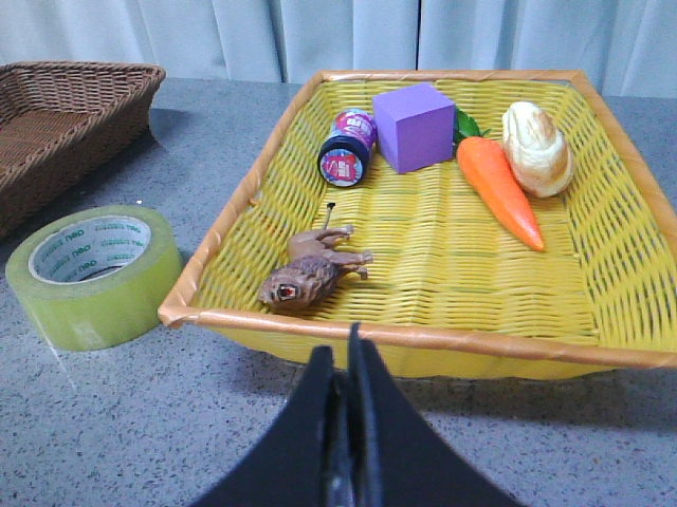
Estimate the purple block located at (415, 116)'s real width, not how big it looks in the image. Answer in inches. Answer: 3.0 inches
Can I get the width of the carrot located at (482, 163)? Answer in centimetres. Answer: 3.0 centimetres
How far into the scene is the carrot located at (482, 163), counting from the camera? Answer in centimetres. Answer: 45.3 centimetres
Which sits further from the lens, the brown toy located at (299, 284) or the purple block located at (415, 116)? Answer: the purple block
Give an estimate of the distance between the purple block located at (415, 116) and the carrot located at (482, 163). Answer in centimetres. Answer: 7.5 centimetres
